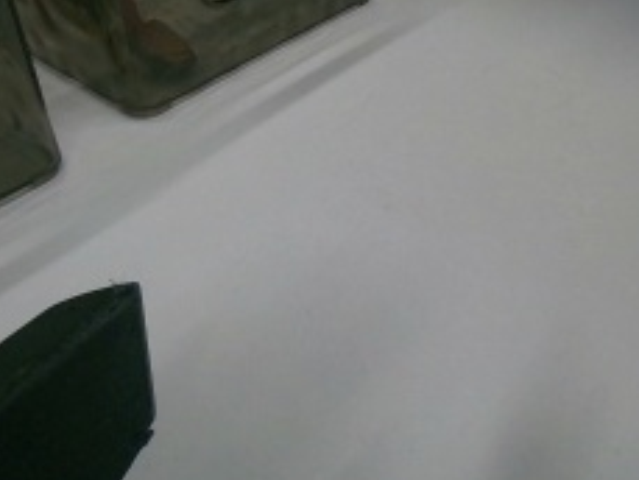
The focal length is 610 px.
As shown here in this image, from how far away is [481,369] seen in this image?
16.3 cm

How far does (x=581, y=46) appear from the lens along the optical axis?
0.971 feet

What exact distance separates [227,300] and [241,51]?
12.1 centimetres

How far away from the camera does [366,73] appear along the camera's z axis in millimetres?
266

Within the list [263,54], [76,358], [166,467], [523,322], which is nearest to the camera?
[76,358]

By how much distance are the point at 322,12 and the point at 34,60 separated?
12.1 centimetres

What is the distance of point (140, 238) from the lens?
193 millimetres

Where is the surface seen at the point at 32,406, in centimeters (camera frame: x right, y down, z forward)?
(-2.9, 1.7, 6.6)

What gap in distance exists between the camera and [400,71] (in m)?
0.27

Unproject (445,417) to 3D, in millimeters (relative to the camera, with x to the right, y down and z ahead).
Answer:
(33, 46, 153)

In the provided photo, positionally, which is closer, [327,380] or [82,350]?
[82,350]

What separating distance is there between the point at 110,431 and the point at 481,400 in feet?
0.35

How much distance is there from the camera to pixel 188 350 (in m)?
0.17

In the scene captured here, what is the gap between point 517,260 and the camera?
0.19 metres

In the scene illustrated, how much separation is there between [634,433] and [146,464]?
123 millimetres

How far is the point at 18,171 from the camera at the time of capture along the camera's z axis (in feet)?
0.65

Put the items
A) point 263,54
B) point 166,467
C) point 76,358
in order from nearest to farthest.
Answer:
point 76,358
point 166,467
point 263,54

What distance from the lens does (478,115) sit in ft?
0.82

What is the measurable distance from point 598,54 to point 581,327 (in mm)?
178

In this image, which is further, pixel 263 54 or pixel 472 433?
pixel 263 54

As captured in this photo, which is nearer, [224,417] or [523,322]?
[224,417]

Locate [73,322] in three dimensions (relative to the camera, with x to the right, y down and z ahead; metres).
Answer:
(-0.030, 0.010, 0.077)
